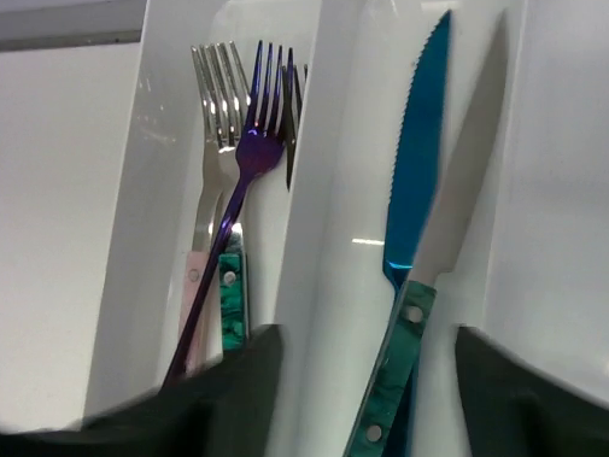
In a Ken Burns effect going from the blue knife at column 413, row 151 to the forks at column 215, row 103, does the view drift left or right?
left
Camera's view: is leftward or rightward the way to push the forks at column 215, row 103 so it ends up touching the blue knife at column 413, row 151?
rightward
